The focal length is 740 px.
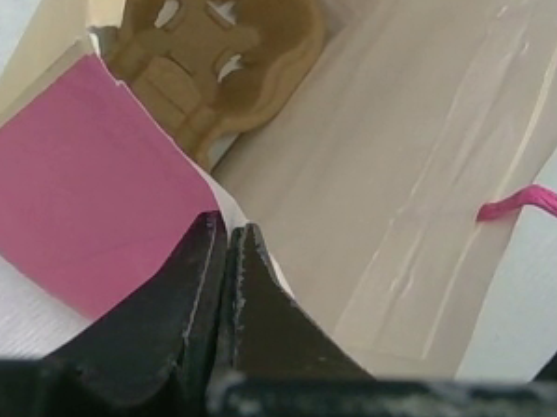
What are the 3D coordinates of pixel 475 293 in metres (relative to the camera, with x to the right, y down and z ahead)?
(0.050, 0.021, 0.189)

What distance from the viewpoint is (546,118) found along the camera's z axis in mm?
200

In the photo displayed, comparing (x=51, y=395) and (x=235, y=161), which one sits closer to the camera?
(x=51, y=395)

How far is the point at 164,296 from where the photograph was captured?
101 millimetres

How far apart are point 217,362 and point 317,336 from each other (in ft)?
0.045

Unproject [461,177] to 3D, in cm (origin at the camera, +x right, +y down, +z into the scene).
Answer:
(5.3, -0.9, 21.5)

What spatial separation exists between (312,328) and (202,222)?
53mm

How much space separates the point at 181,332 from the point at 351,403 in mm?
57

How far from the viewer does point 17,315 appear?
37.6 centimetres

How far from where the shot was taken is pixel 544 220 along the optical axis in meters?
0.440

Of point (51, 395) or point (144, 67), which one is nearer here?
point (51, 395)

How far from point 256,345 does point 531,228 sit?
38.5cm

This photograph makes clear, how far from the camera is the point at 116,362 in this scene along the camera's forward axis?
0.255ft

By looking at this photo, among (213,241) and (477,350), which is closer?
(213,241)

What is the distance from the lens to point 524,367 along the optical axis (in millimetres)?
414

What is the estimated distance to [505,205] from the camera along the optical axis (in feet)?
0.629

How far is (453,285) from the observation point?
0.628 ft

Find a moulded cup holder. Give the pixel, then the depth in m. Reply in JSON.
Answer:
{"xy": [211, 32], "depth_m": 0.388}
